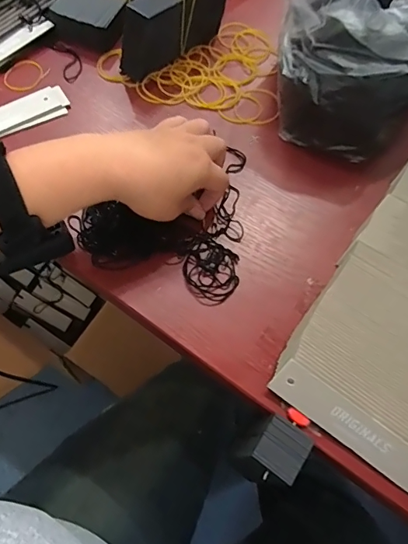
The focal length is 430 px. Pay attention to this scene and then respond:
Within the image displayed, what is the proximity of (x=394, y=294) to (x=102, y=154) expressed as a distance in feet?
0.826

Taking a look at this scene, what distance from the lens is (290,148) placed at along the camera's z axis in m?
0.466

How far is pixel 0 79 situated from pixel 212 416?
1.590 feet

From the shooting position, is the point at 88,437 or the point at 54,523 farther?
the point at 88,437

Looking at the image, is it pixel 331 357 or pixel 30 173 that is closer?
pixel 30 173

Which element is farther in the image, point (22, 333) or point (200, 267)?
point (22, 333)

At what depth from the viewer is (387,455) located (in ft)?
1.096

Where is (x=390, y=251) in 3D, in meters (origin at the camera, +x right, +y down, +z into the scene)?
(0.151, -0.019, 0.390)

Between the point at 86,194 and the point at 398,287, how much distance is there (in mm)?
256

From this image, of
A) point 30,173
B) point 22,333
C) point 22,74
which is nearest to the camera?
point 30,173

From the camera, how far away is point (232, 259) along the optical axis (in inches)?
15.69

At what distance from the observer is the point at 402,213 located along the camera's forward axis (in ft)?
1.342

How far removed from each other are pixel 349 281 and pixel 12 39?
1.459ft

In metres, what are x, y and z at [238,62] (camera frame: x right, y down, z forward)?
(0.036, -0.245, 0.508)

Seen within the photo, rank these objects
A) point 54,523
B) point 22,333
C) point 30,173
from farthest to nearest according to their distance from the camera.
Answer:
1. point 22,333
2. point 30,173
3. point 54,523

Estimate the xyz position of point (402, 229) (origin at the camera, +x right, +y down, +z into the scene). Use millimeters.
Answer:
(165, -38, 402)

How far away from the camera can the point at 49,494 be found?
0.466 metres

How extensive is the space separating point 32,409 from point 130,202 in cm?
80.9

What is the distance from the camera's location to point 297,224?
0.425 metres

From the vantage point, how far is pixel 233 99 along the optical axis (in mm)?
483

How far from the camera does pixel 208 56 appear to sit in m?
0.504

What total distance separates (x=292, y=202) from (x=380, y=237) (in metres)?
0.085

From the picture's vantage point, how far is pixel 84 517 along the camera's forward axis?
455mm
